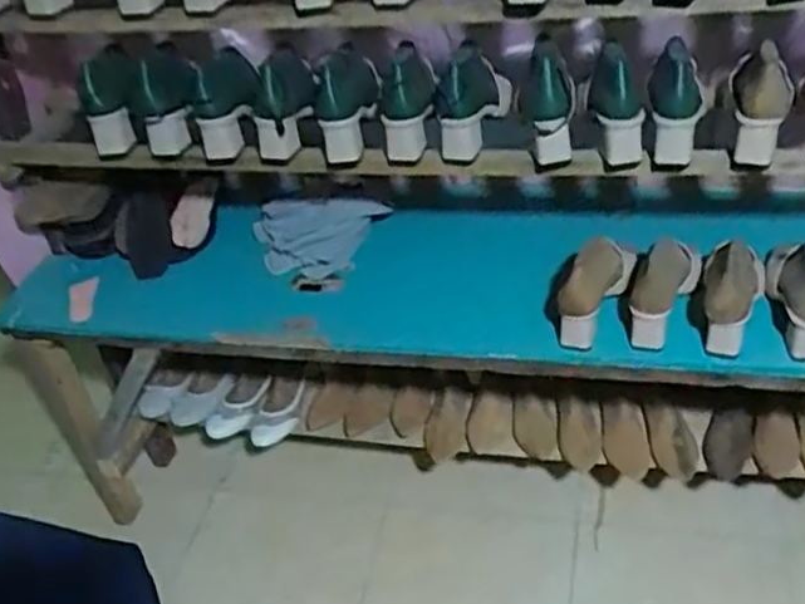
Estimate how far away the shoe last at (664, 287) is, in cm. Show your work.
Edges: (686, 244), (631, 345)
True size ≈ 16.3 cm
Size in the image = √((686 - 631)² + (345 - 244)²) = 115 px
Focal length ≈ 820 px
Distance from the camera = focal length × true size / size in the image = 820 × 16.3 / 115 = 116.2 cm
